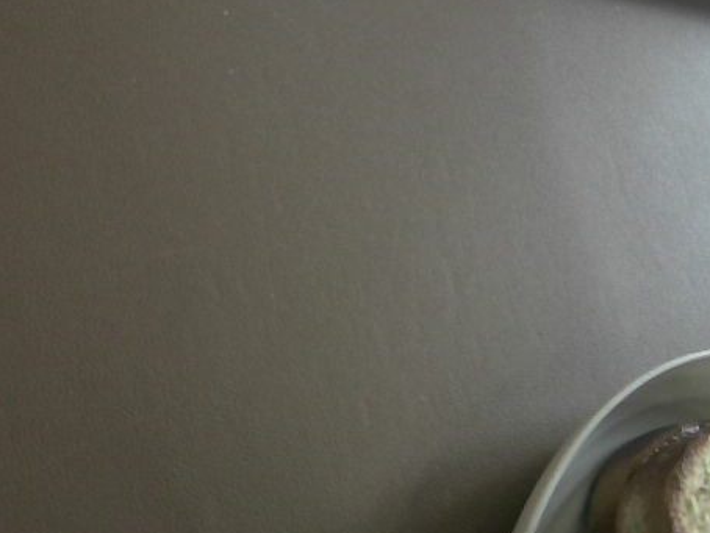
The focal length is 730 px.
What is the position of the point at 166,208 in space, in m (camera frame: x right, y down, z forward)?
(-0.045, -0.014, 0.179)

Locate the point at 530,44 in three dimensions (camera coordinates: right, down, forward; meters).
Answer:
(0.060, -0.076, 0.250)

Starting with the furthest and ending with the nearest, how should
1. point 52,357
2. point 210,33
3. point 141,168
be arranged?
point 210,33
point 141,168
point 52,357

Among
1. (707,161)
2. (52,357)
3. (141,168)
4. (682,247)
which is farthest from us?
(707,161)

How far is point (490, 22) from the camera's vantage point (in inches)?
9.65

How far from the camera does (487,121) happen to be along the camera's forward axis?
0.230 meters

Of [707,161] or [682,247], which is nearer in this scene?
[682,247]

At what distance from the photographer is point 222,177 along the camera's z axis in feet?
0.617

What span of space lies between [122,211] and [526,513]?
0.398 feet

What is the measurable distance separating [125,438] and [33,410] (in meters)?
0.019

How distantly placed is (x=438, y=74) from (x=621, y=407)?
0.114 meters

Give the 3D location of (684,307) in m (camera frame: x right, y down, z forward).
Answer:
(0.110, 0.013, 0.237)

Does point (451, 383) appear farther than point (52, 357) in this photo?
Yes

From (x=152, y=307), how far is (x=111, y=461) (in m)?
0.036

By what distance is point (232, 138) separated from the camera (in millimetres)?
193

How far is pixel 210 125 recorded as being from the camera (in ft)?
0.629

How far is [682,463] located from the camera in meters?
0.155

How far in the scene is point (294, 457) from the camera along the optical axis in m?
0.170

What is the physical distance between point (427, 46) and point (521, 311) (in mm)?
88

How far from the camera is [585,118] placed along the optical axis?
0.815ft

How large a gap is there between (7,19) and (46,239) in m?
0.056

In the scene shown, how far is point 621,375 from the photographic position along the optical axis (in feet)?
0.711
